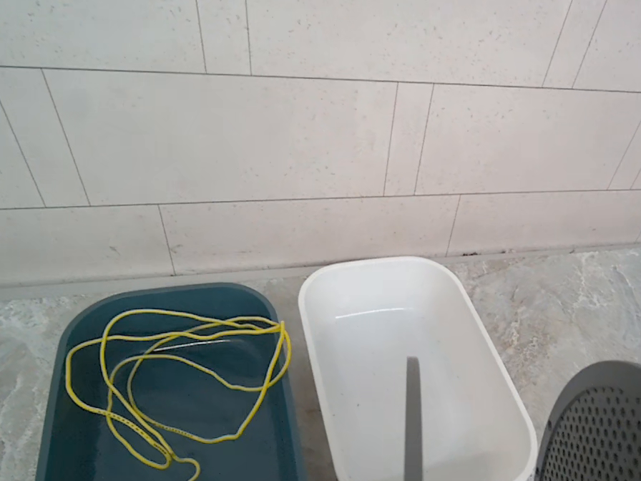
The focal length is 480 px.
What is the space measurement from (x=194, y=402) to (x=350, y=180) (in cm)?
26.5

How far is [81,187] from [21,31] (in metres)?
0.13

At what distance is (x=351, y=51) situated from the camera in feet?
1.52

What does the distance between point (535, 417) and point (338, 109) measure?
0.34 metres

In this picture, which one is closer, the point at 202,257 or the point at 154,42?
the point at 154,42

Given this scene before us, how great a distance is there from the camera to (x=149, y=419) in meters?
0.42

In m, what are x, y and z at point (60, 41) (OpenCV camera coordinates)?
(-0.192, -0.138, 0.438)

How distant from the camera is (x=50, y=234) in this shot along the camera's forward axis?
0.54 m

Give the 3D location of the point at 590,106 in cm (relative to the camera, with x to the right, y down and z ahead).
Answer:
(30.6, -14.1, 52.2)

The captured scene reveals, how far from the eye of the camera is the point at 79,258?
55.8 cm

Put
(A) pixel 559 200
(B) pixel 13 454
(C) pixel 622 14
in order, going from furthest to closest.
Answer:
(A) pixel 559 200 → (C) pixel 622 14 → (B) pixel 13 454

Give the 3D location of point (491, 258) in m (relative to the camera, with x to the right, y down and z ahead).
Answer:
(0.223, 0.022, 0.596)

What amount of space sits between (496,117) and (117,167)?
0.38m

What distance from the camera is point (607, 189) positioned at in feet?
1.96

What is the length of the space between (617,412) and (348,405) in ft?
1.09

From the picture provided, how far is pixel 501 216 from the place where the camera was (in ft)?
1.98

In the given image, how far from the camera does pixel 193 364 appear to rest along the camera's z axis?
1.409ft

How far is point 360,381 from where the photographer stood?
0.45 metres

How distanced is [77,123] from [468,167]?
38.2 centimetres

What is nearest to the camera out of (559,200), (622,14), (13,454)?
(13,454)

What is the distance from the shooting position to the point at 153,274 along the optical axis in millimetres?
581

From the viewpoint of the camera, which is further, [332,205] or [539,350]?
[332,205]

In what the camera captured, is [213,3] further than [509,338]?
No
